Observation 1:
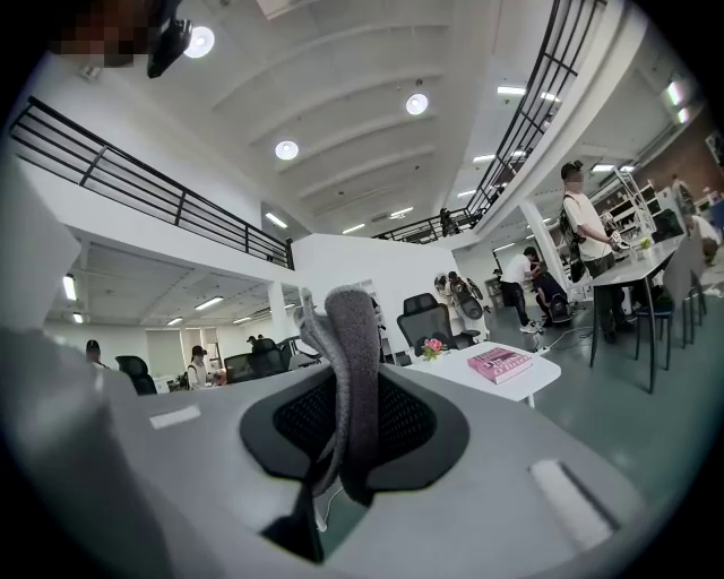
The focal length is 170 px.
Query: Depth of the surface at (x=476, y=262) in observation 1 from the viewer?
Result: Roughly 6.1 m.
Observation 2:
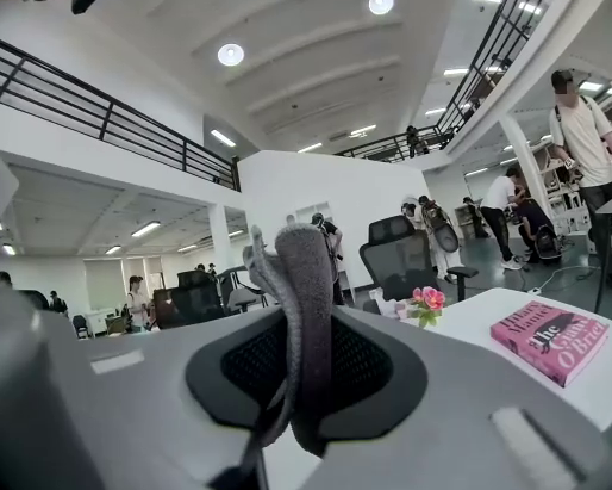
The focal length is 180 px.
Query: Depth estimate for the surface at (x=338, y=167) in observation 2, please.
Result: Roughly 3.4 m.
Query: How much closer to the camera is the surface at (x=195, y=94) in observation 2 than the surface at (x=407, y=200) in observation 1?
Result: 4.9 m.
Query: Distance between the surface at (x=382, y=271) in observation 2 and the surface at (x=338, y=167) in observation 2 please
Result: Roughly 2.9 m.
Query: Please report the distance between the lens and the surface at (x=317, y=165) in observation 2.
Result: Roughly 3.5 m.
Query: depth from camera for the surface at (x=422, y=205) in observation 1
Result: Roughly 8.4 m.
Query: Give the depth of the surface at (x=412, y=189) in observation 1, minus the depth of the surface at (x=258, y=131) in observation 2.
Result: 1.3 m.
